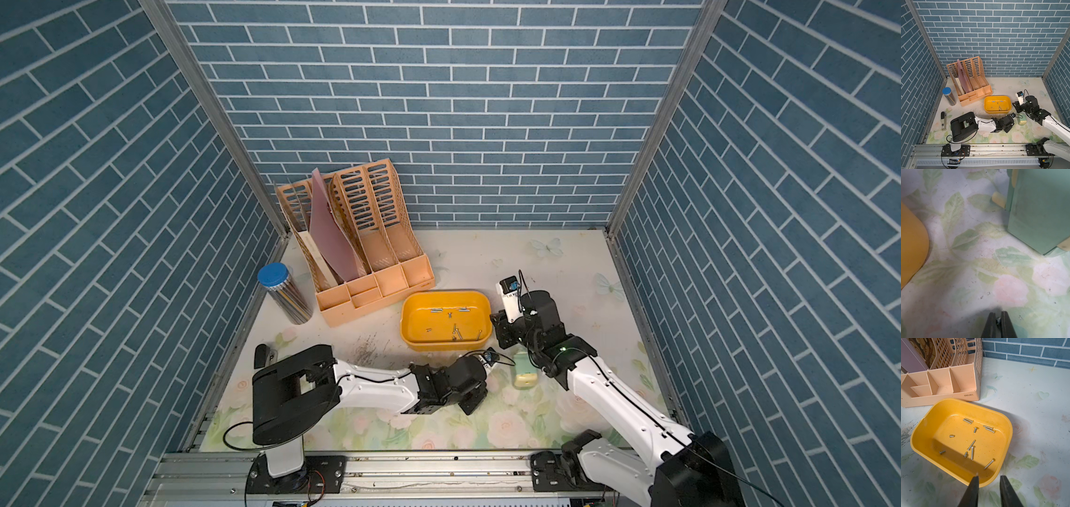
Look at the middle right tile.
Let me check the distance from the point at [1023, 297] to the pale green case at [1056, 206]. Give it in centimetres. About 8.4 centimetres apart.
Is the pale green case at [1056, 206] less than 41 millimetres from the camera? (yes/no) no
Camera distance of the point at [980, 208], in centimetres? 13.3 centimetres or so.
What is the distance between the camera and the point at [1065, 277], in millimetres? Approximately 96 millimetres.
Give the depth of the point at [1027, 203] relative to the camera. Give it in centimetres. Close to 6.5 centimetres.
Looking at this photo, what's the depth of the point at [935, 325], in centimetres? Estimated at 10.2 centimetres.
